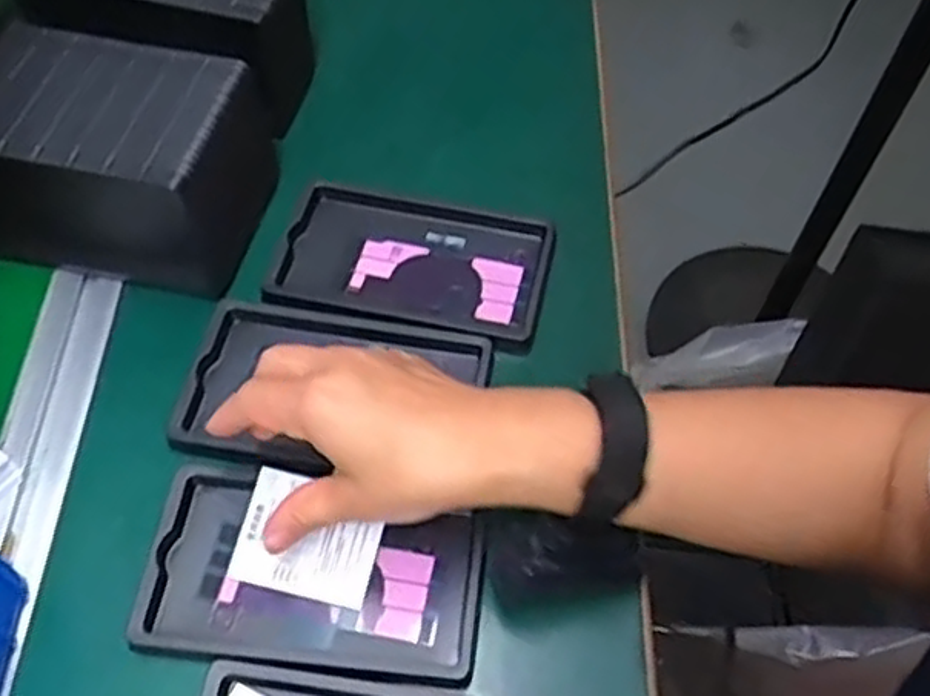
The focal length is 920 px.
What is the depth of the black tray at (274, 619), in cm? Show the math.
Opposite edges: (148, 558), (478, 597)
Real size ≈ 16.3 cm
Size in pixels = √((478 - 148)² + (597 - 558)²) = 332 px
Distance = focal length · real size / size in pixels = 920 · 16.3 / 332 = 45.2 cm
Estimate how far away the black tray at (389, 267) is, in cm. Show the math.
Opposite edges: (286, 234), (545, 289)
Real size ≈ 16.1 cm
Size in pixels = √((545 - 286)² + (289 - 234)²) = 265 px
Distance = focal length · real size / size in pixels = 920 · 16.1 / 265 = 55.9 cm
